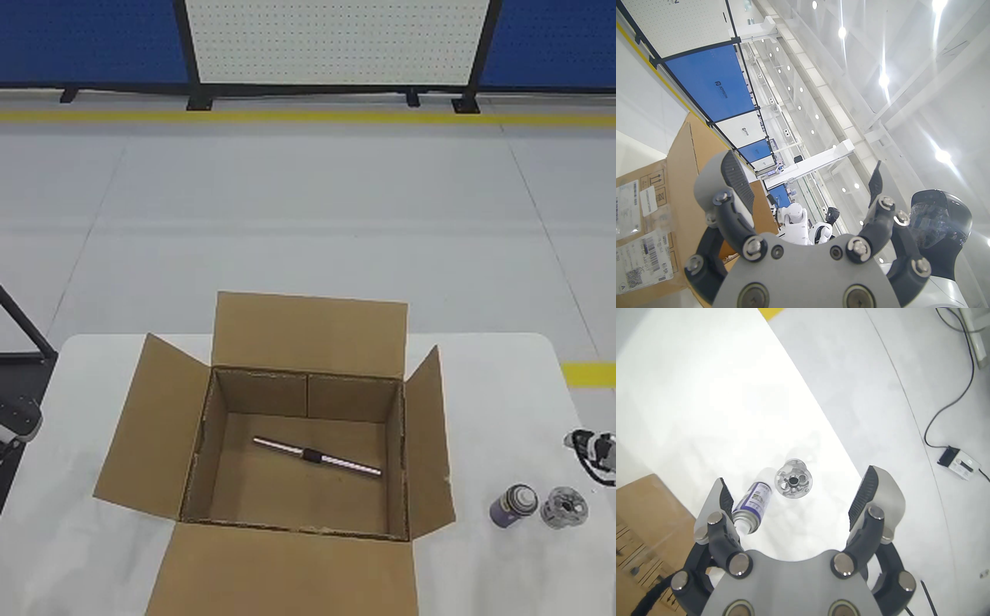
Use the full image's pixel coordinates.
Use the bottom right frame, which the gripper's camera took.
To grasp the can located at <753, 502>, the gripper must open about 39 millimeters.
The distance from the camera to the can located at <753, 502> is 203 millimeters.
